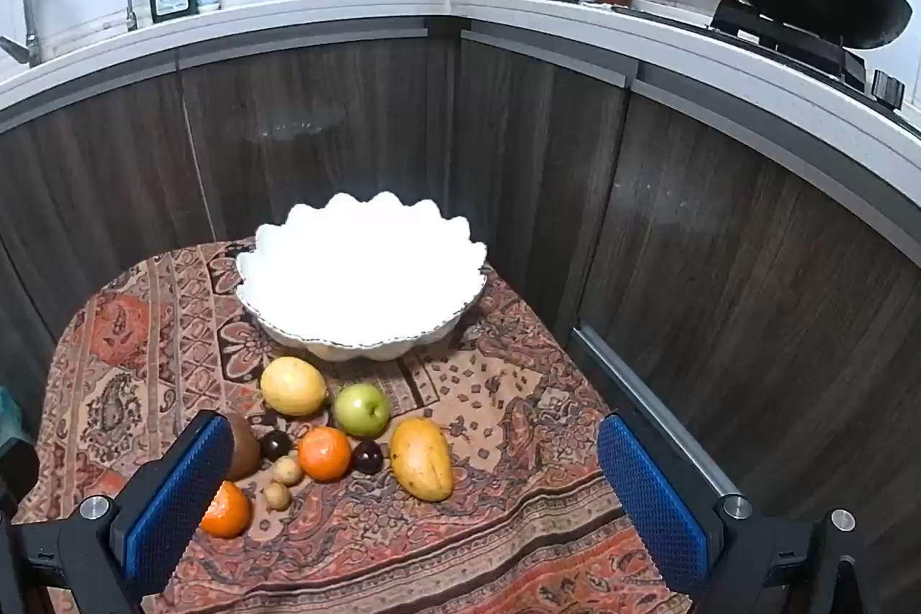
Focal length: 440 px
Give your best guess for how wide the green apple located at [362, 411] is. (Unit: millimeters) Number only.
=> 50
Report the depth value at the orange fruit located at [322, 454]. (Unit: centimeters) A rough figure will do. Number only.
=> 34
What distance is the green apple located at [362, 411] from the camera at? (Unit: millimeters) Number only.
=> 370
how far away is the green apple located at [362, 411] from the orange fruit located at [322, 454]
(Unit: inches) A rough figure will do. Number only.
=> 2
